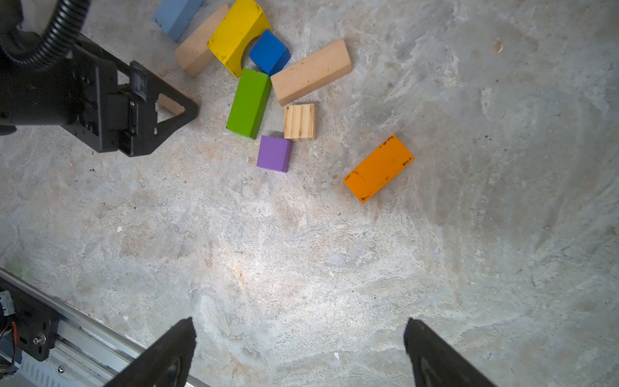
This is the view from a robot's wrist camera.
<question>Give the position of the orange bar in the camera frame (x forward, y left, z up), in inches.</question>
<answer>(7.6, -3.2, 1.6)</answer>
